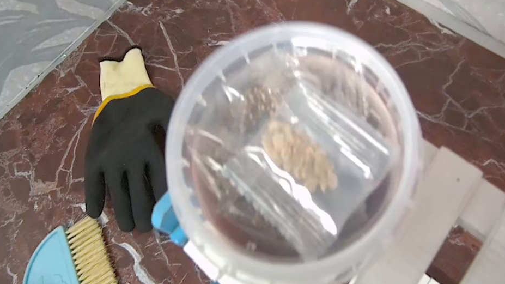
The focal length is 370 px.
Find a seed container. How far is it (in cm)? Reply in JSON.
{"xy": [291, 156], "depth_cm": 9.8}
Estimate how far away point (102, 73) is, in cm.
52.1
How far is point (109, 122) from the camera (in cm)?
48.0
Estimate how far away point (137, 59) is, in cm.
52.3
